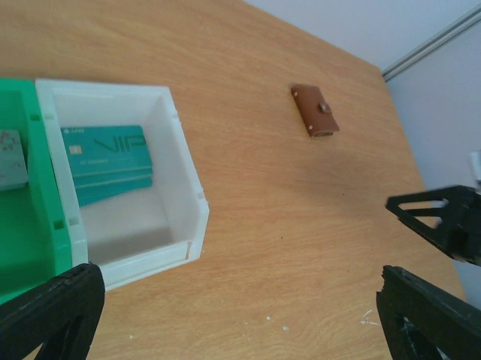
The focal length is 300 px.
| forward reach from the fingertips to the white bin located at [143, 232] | 188mm |
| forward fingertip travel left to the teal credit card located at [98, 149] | 217mm |
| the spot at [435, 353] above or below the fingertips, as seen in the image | below |
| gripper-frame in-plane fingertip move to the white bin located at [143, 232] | 107mm left / 121mm down |
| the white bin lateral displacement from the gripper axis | 107mm left |
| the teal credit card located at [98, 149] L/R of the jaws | left |
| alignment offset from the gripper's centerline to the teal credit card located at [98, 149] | 152mm left / 36mm down |
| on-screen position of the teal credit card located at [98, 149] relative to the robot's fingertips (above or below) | above |
